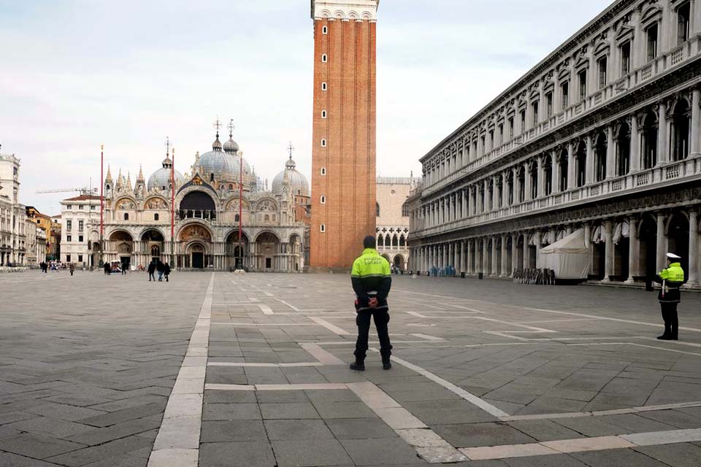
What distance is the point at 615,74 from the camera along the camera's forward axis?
29859 millimetres

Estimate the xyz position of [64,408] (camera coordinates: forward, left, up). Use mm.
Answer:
(5145, 2290, -1407)

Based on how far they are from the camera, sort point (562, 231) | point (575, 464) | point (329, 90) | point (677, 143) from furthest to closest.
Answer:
point (329, 90) → point (562, 231) → point (677, 143) → point (575, 464)

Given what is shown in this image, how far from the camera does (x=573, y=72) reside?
1347 inches

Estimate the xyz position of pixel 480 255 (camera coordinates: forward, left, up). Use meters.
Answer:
(49.06, -9.90, -1.65)

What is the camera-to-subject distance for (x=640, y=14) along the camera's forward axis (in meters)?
28.1

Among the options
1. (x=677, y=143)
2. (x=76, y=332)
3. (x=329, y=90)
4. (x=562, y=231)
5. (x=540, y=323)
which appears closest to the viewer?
(x=76, y=332)

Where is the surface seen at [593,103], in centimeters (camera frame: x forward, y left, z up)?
(3188, -1205, 647)

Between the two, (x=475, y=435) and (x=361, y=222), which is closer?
(x=475, y=435)

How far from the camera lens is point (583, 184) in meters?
32.8

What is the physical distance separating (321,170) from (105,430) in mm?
63199

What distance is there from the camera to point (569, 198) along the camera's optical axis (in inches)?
1346

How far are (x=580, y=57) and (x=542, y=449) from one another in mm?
32910

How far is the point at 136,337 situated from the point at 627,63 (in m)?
27.1

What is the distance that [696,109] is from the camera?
2377cm

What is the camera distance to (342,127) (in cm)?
6738

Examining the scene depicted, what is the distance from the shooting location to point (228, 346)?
8.91 m

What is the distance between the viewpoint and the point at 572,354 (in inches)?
330

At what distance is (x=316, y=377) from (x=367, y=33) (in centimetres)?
6532

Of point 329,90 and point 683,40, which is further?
point 329,90

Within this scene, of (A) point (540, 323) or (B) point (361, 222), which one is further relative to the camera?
(B) point (361, 222)

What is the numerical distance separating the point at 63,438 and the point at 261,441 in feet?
4.41

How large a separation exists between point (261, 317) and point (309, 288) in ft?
50.2
